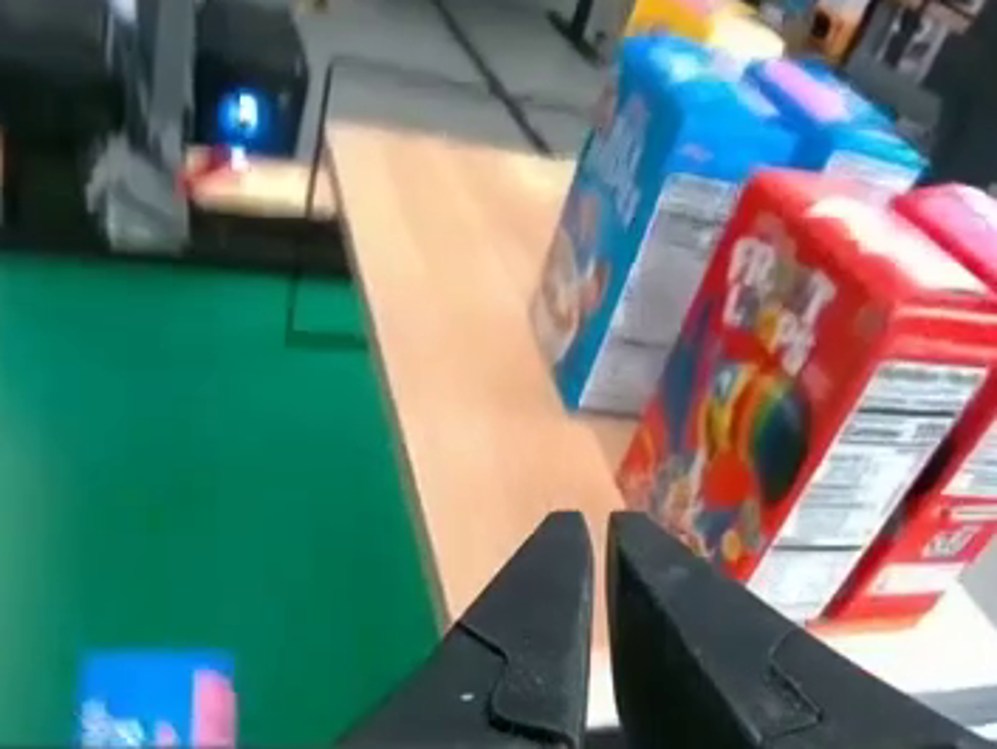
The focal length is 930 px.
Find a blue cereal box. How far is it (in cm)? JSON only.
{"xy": [687, 131], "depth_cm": 28.9}
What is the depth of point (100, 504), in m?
0.438
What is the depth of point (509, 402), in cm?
34.4
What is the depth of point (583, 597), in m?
0.082
